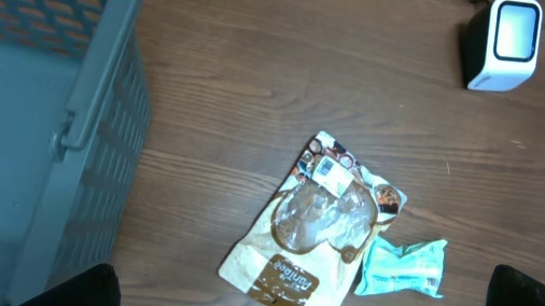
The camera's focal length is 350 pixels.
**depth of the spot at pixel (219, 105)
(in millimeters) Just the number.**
498

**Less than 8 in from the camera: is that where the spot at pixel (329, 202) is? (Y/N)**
N

